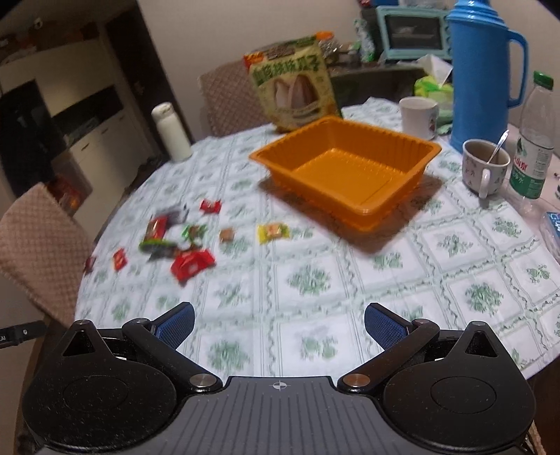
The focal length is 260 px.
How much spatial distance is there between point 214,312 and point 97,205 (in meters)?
2.403

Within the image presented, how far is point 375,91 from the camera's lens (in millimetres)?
1322

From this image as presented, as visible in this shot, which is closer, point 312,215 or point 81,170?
point 312,215

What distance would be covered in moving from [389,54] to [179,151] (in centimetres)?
107.6

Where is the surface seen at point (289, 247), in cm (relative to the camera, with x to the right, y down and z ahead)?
(1.4, 0.8, 36.5)

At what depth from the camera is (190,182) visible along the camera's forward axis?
610 mm

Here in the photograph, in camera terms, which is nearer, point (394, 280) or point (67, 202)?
point (394, 280)

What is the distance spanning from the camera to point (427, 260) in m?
0.288

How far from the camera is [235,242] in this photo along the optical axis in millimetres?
404

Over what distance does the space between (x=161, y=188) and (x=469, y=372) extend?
2.334 ft

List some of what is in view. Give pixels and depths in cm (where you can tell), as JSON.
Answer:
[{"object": "orange tray", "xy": [344, 172], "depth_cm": 46.4}, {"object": "white tablecloth", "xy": [350, 280], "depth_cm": 30.2}, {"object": "yellow candy", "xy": [273, 232], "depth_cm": 38.6}, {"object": "blue thermos", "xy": [481, 73]}]

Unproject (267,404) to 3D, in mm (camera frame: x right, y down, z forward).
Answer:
(-3, 36, 50)

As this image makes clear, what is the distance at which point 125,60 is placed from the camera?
222.1 cm

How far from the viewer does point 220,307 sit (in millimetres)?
323

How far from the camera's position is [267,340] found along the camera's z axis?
10.82 inches

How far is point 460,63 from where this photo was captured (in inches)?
12.04

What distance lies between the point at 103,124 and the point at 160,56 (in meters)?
1.539

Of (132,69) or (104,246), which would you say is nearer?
(104,246)
